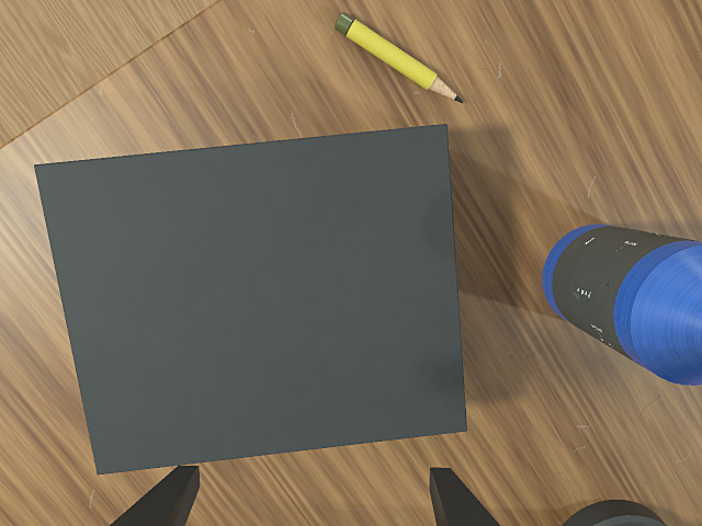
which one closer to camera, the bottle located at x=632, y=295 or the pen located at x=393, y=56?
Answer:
bottle
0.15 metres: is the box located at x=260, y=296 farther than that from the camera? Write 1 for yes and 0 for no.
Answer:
1
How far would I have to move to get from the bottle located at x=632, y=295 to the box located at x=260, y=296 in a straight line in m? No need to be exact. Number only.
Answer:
0.18
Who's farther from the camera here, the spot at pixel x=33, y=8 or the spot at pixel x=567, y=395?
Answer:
spot at pixel x=33, y=8
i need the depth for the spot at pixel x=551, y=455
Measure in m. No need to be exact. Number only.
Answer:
0.35
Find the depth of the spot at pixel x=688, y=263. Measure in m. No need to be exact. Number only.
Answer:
0.23
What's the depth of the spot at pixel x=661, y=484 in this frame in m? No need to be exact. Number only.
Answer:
0.36
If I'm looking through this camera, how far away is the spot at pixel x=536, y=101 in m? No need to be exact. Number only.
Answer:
0.31
